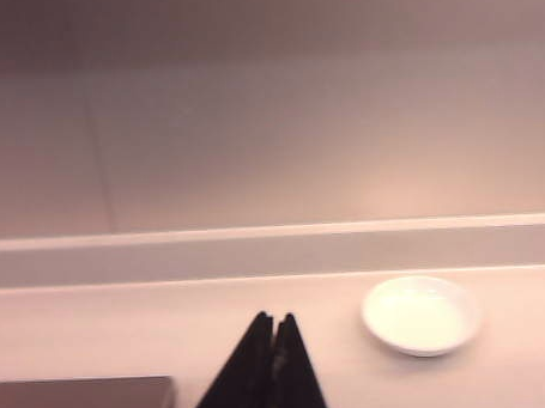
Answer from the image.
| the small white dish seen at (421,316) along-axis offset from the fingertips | 10.7 inches |
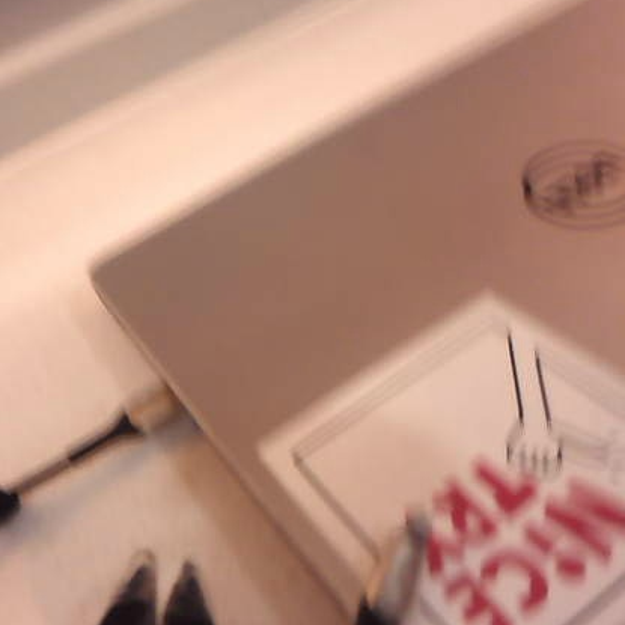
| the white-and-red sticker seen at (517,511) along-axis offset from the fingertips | 2.4 inches |
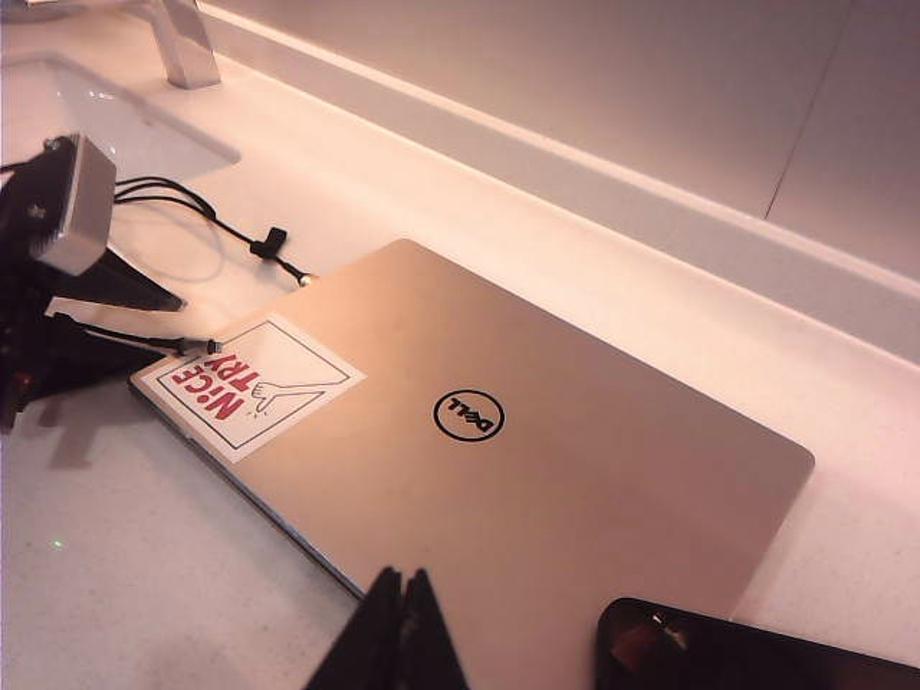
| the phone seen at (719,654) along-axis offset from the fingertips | 4.1 inches |
